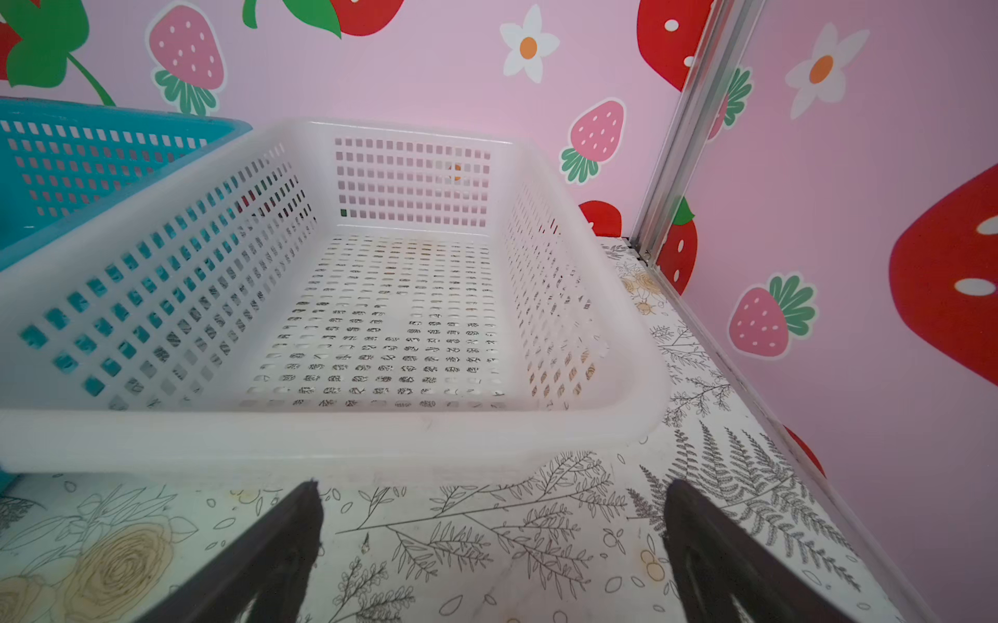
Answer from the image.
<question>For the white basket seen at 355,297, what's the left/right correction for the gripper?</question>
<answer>Close to 11.8 cm to the left.</answer>
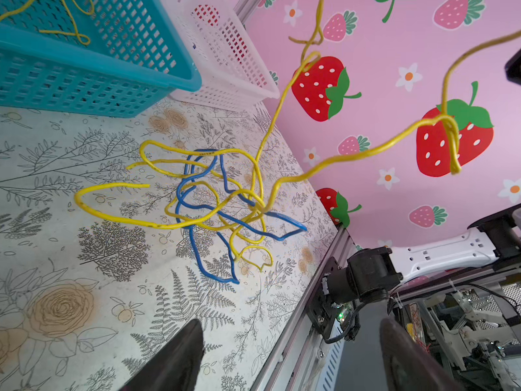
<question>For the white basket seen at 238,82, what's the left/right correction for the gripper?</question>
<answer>Close to 8.7 cm to the left.</answer>
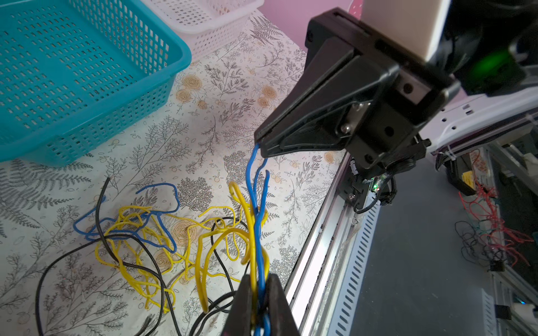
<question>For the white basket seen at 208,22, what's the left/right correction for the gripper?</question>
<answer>Close to 8.5 cm to the left.</answer>
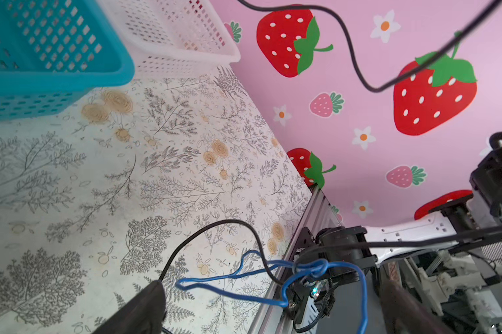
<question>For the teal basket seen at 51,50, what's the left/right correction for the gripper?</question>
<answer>Close to 24.9 cm to the left.</answer>
